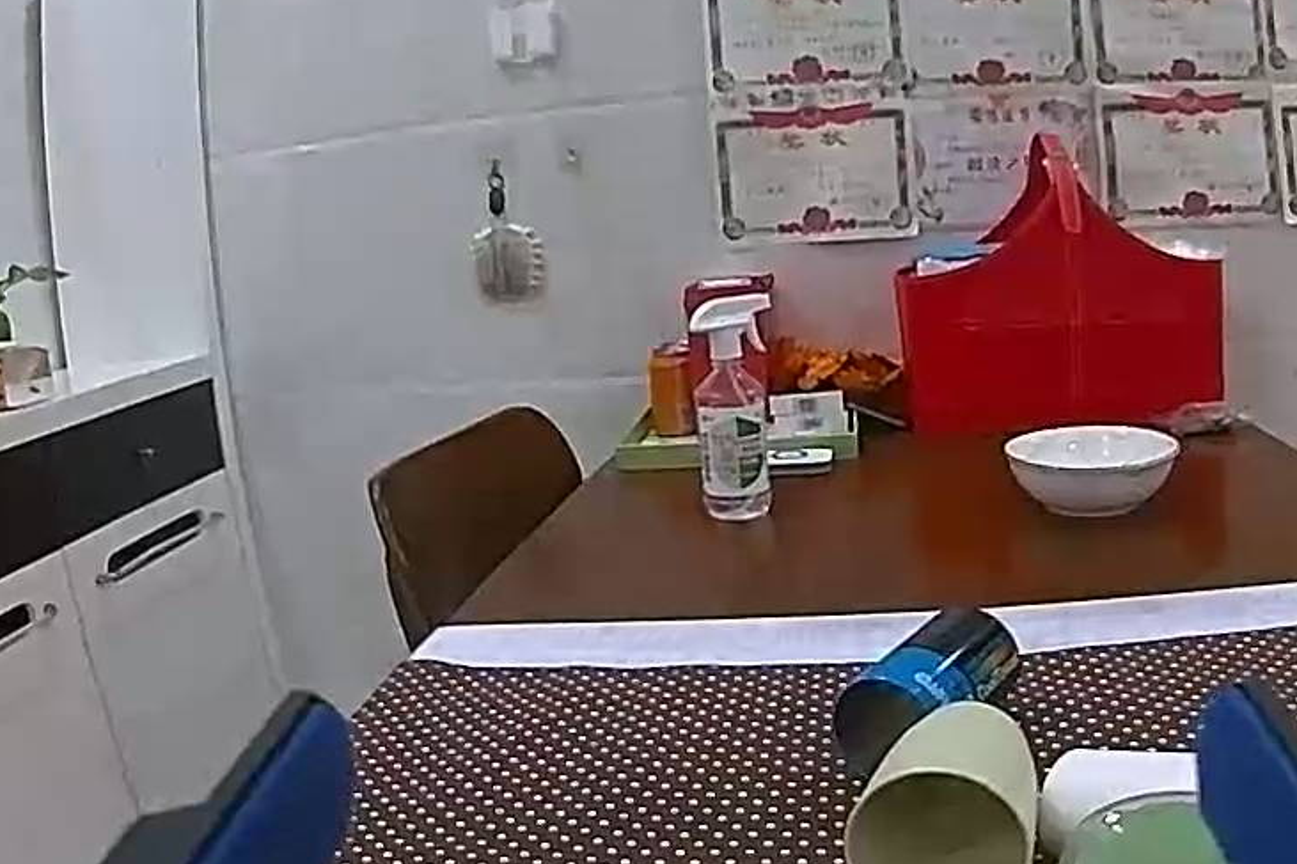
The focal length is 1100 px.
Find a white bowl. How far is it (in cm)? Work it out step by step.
Location: (1081, 471)
Opposite edges: (1012, 471), (1170, 471)
Size in the image = 1170 − 1012 = 158 px
True size ≈ 15.0 cm
Distance from the camera = focal length × true size ÷ size in the image = 1100 × 15.0 ÷ 158 = 104.4 cm
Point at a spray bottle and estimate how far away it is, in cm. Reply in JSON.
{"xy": [726, 407], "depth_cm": 107.9}
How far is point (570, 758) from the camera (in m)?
0.616
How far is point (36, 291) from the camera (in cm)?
156.9
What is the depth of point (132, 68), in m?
1.542
